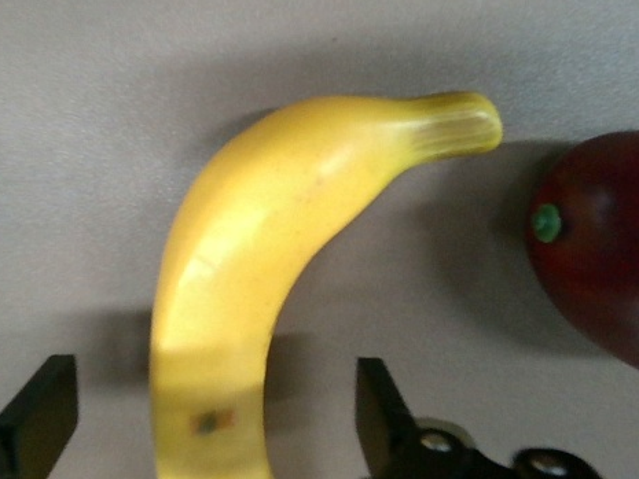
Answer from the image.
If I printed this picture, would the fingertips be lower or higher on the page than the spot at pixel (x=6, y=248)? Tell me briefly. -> In the picture, the fingertips appear lower than the spot at pixel (x=6, y=248).
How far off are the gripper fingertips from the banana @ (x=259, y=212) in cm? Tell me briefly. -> Around 6.6 centimeters to the banana @ (x=259, y=212).
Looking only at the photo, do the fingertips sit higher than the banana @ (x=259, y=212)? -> No.
